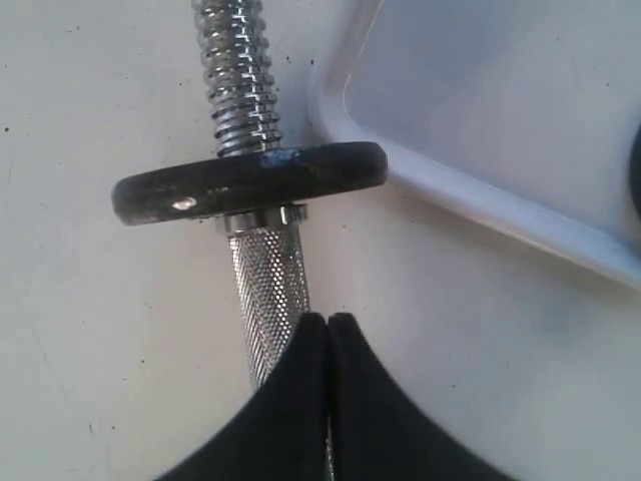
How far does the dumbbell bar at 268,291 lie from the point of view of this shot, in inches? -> 5.9
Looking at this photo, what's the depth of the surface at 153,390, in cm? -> 21.8
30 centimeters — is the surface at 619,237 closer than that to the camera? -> Yes.
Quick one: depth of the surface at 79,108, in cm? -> 21.7
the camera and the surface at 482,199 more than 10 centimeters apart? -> Yes.
